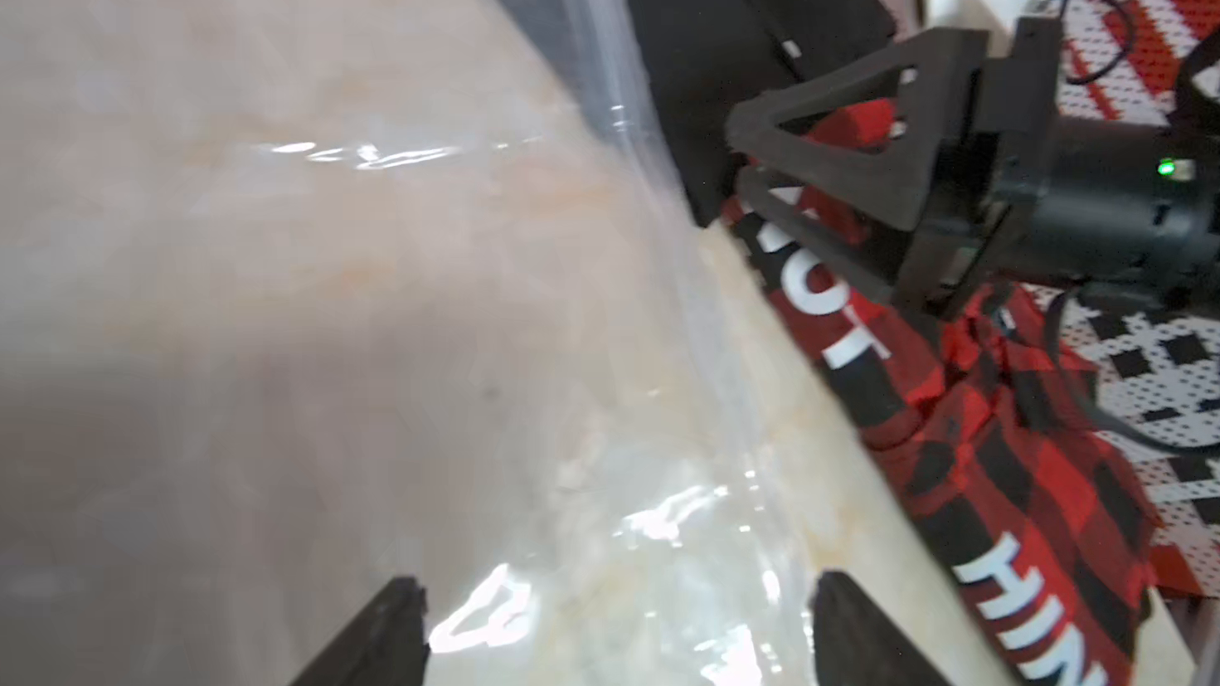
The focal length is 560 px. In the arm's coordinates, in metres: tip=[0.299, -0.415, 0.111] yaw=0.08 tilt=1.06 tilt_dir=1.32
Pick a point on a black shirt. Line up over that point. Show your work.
Black shirt: at (754, 7)
Spot straight below the gripper: (454, 607)
Offset right in the image ≈ 0.127 m
Offset up in the image ≈ 0.296 m
Image right, in the arm's axes = (cos(yaw), sin(yaw)) = (cos(0.08), sin(0.08)) = (0.997, 0.080)
Image up, in the arm's axes = (-sin(yaw), cos(yaw)) = (-0.080, 0.997)
Move = offset right * image right + offset up * image up = 0.127 * (0.997, 0.080) + 0.296 * (-0.080, 0.997) = (0.103, 0.305) m
Goal = tip + move = (0.299, -0.415) + (0.103, 0.305) = (0.402, -0.110) m
Length of the move = sqrt(0.103^2 + 0.305^2) = 0.322 m
Lined up before moving (within 0.02 m)? 0.322 >= 0.02, so no
